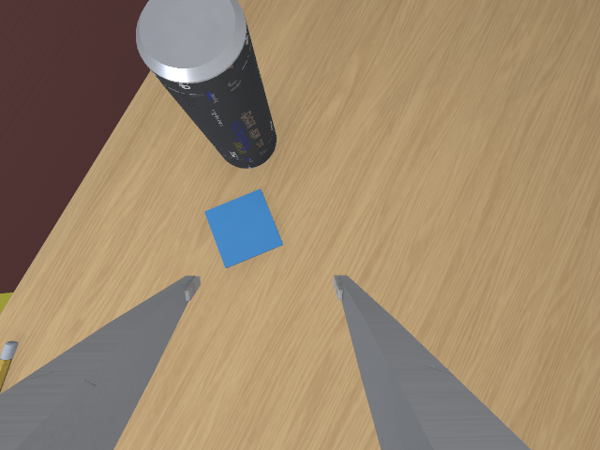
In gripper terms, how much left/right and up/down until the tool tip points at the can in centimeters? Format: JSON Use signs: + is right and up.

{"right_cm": -2.5, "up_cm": 9.3}

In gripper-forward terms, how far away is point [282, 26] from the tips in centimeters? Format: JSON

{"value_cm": 19.4}

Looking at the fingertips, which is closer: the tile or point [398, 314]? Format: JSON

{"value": "tile"}

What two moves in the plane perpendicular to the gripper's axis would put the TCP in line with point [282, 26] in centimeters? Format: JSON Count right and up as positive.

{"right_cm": 0.6, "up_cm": 17.2}

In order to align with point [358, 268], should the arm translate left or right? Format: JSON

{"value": "right"}

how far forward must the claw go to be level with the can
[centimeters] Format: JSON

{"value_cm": 2.2}

